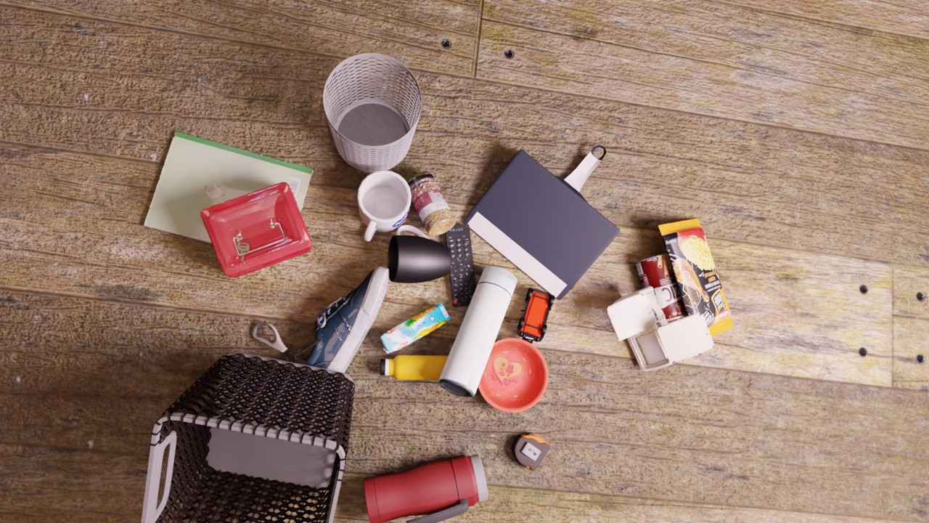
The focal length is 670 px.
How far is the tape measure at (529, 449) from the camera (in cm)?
118.0
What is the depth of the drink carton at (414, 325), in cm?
118.1
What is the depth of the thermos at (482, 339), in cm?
115.7
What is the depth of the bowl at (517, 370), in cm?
119.0
